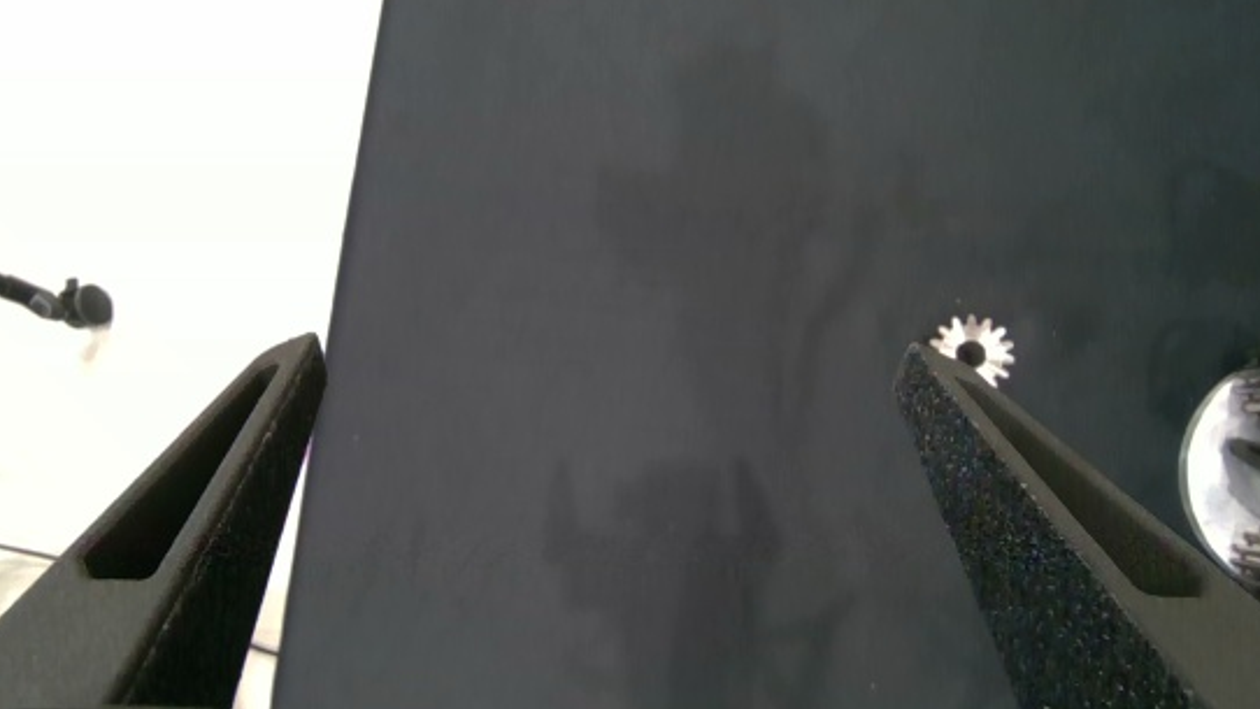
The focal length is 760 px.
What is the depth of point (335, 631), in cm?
47.9
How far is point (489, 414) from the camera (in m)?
0.471
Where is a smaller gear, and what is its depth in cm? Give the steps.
Pixel: (975, 342)
Endpoints: (949, 325), (1010, 364)
Apparent size = √((1010 − 949)² + (364 − 325)²) = 72 px
Real size ≈ 3.7 cm
Depth = focal length × real size ÷ apparent size = 760 × 3.7 ÷ 72 = 39.1 cm
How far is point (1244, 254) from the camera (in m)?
0.400
